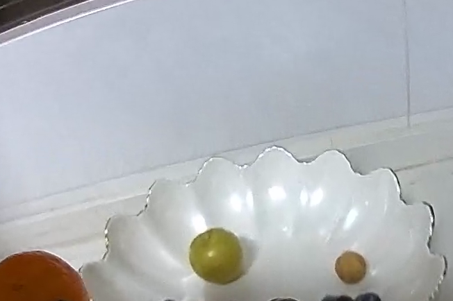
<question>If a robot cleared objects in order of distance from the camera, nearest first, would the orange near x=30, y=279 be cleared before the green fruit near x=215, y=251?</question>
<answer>Yes.</answer>
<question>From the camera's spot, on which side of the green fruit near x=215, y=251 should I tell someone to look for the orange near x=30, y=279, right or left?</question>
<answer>Left.</answer>
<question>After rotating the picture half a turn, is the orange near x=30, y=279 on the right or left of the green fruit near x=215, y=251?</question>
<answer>Right.</answer>
